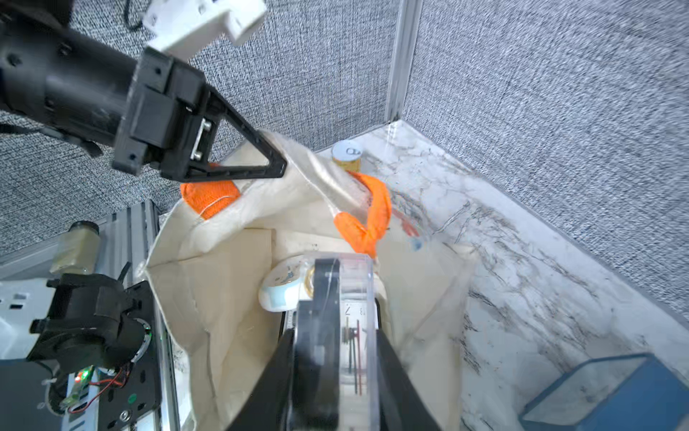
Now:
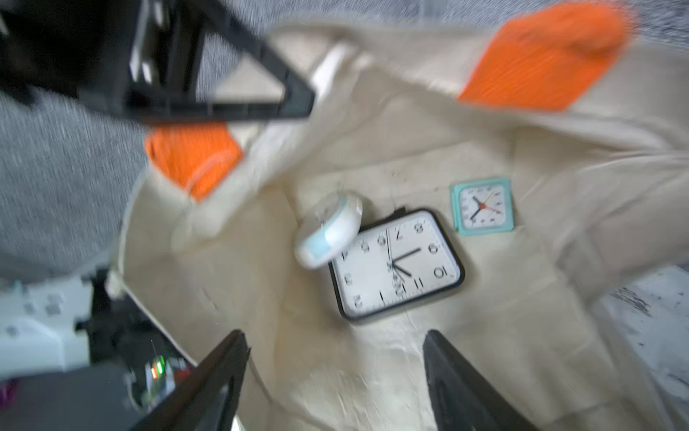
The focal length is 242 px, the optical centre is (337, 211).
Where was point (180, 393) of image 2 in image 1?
on the gripper
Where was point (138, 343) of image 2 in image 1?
[78, 350]
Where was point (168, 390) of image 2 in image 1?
[88, 395]
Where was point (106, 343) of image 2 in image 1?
[48, 346]
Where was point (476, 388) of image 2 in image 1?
on the gripper
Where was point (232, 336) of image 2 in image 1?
on the gripper
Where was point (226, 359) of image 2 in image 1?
on the gripper
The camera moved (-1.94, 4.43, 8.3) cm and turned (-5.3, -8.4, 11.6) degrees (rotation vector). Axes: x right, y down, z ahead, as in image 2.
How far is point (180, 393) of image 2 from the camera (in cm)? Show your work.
Same point in image 1: it moves with the camera, so can't triangulate
Estimated depth ≈ 6.4 cm
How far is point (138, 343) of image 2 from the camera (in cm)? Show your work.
Same point in image 1: (78, 350)
Lens distortion: small, but non-square pixels can throw off triangulation
Estimated depth ≈ 24.1 cm
